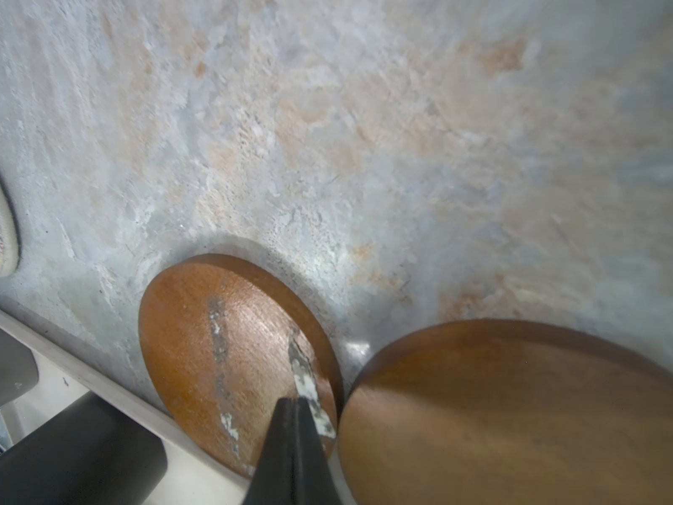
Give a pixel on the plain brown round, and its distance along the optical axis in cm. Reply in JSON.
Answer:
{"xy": [521, 415], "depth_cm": 8.9}

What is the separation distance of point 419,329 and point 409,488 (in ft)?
0.19

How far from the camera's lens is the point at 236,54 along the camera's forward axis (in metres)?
0.09

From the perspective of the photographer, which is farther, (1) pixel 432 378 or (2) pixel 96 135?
(2) pixel 96 135

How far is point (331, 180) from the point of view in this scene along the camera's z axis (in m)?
0.09

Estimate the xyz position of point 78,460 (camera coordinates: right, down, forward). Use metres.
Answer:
(-0.148, 0.113, 0.142)

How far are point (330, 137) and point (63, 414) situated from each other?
22.6cm

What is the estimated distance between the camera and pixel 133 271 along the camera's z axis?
0.14 meters

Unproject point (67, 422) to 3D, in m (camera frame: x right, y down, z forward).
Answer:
(-0.166, 0.099, 0.151)

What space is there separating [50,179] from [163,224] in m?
0.09

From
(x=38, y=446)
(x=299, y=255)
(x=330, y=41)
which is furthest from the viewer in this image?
(x=38, y=446)

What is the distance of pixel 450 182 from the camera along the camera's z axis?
8.5cm

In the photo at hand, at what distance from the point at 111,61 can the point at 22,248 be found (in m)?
0.16

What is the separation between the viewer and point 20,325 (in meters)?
0.19

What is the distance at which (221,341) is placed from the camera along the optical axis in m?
0.12

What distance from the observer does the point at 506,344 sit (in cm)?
8.4

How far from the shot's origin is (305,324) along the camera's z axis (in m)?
0.10

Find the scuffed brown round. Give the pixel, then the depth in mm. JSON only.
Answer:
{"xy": [223, 349], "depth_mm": 118}
